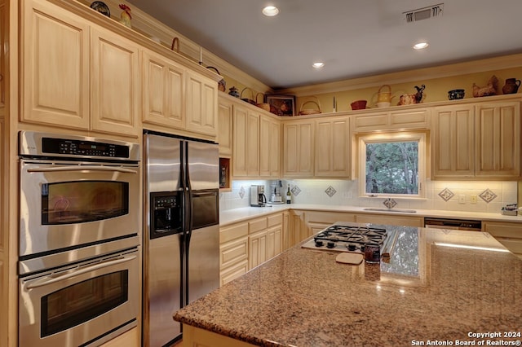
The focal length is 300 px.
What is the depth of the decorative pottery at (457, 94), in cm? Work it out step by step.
Opposite edges: (447, 95), (465, 93)
True size ≈ 21.8 cm
Apparent size = sqrt((465 - 447)^2 + (95 - 93)^2) = 18 px
Depth = focal length * true size / apparent size = 300 * 21.8 / 18 = 363.3 cm
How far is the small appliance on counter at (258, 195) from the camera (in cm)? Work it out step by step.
Opposite edges: (258, 184), (258, 206)
True size ≈ 32.6 cm
Apparent size = 206 - 184 = 22 px
Depth = focal length * true size / apparent size = 300 * 32.6 / 22 = 444.5 cm
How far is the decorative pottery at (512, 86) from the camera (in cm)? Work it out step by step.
Opposite edges: (503, 86), (520, 86)
True size ≈ 20.0 cm
Apparent size = 520 - 503 = 17 px
Depth = focal length * true size / apparent size = 300 * 20.0 / 17 = 352.9 cm
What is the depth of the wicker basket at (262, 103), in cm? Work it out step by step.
Opposite edges: (257, 93), (269, 111)
True size ≈ 31.5 cm
Apparent size = sqrt((269 - 257)^2 + (111 - 93)^2) = 22 px
Depth = focal length * true size / apparent size = 300 * 31.5 / 22 = 429.5 cm
